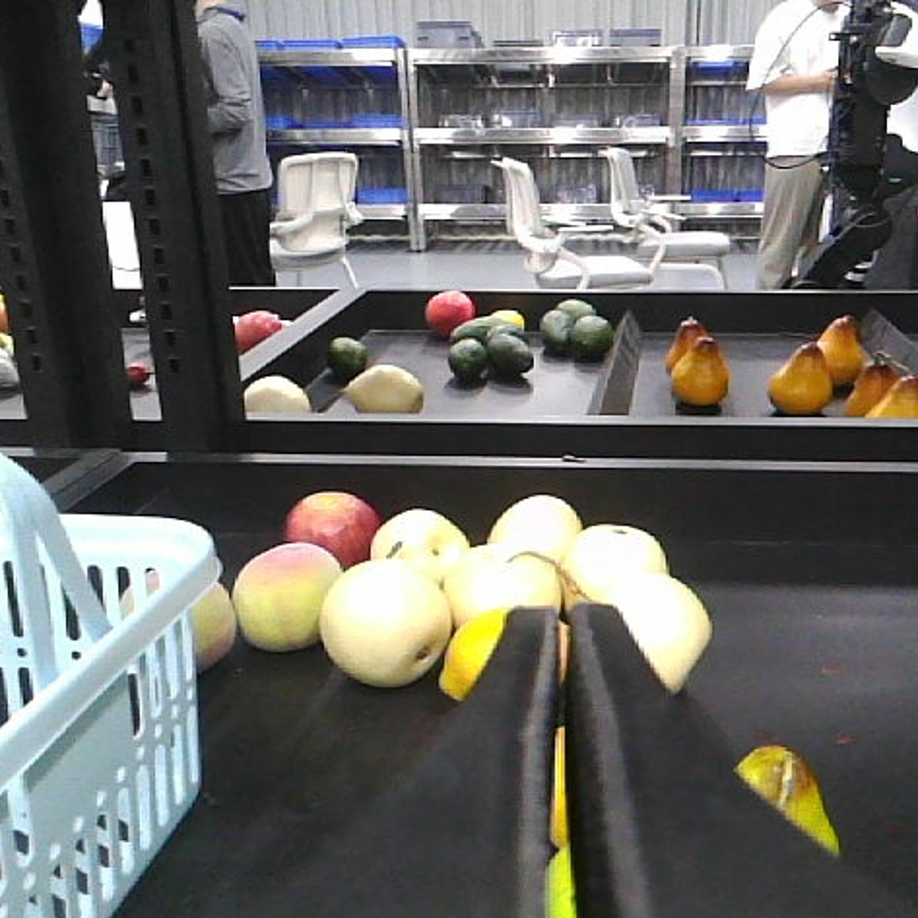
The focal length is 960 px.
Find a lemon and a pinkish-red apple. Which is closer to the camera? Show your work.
Lemon: at (472, 645), depth ≈ 59.3 cm
Pinkish-red apple: at (451, 309), depth ≈ 156.8 cm
Compare the depths: 59.3 < 156.8
Closer to the camera: lemon
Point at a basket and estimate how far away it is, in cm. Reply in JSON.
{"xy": [66, 678], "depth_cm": 38.2}
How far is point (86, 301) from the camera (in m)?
0.911
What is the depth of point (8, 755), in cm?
34.6
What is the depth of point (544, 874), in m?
0.064
